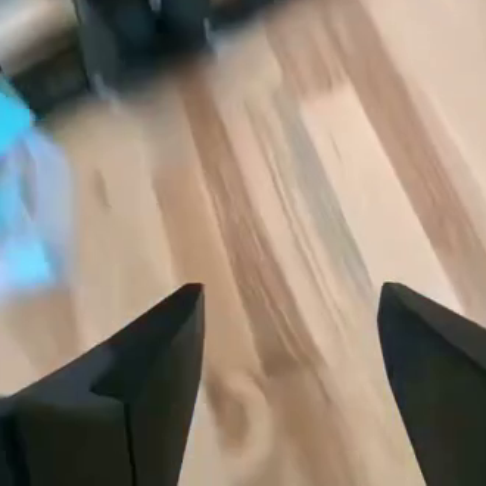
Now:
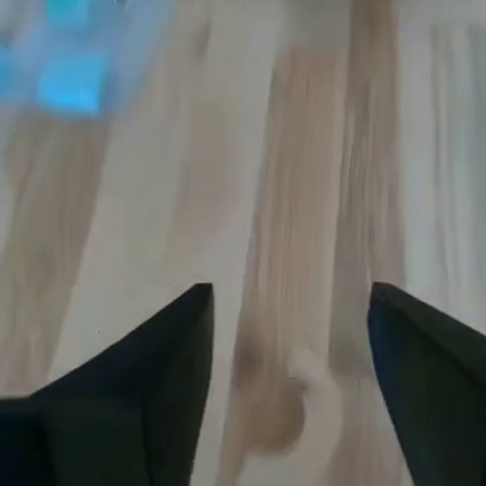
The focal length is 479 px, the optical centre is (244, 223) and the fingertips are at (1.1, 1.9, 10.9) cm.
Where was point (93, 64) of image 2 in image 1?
[37, 246]
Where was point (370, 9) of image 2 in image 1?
[199, 106]
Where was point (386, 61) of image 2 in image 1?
[221, 139]
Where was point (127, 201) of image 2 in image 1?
[99, 331]
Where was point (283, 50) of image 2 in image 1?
[155, 173]
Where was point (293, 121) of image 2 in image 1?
[180, 219]
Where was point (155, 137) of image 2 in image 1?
[98, 277]
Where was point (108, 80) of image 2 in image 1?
[49, 254]
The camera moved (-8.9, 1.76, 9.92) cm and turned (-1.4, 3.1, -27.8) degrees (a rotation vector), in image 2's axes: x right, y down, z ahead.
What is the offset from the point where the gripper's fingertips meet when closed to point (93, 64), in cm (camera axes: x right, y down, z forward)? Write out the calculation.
Match in image 1: (37, 246)
Lens distortion: small
With the camera's turn undone = (37, 246) rotated by (1.4, -3.1, 27.8) degrees = (23, 127)
Disparity in x = 23 − 93 = -70 px
Pixels from centre = 23 − 244 = -221 px
Depth = (focal length × move right − pixels from centre × move ahead) ÷ disparity = (479 × (-8.9) − (-221) × 9.92) ÷ (-70) = (-4263.1 − (-2192.32)) ÷ (-70) = -2070.78 ÷ (-70) = 29.6 cm
Right of the camera = (x − centre x) × depth ÷ focal length = (93 − 244) × 29.6 ÷ 479 = -9.3 cm
Down from the camera = (y − centre y) × depth ÷ focal length = (64 − 223) × 29.6 ÷ 479 = -9.8 cm
From the fingertips = (right, down, depth) − fingertips = (-9.3, -9.8, 29.6) − (1.1, 1.9, 10.9) = (-10.4, -11.7, 18.7) cm
Between the fingers? no
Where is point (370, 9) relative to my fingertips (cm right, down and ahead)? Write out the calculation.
Match in image 1: (199, 106)
Lens distortion: small
With the camera's turn undone = (199, 106) rotated by (1.4, -3.1, 27.8) degrees = (237, 80)
Disparity in x = 237 − 370 = -133 px
Pixels from centre = 237 − 244 = -7 px
Depth = (focal length × move right − pixels from centre × move ahead) ÷ disparity = (479 × (-8.9) − (-7) × 9.92) ÷ (-133) = (-4263.1 − (-69.44)) ÷ (-133) = -4193.66 ÷ (-133) = 31.5 cm
Right of the camera ≈ 8.4 cm
Down from the camera ≈ -14.2 cm
From the fingertips = (right, down, depth) − fingertips = (8.4, -14.2, 31.5) − (1.1, 1.9, 10.9) = (7.3, -16.1, 20.6) cm
Between the fingers? no
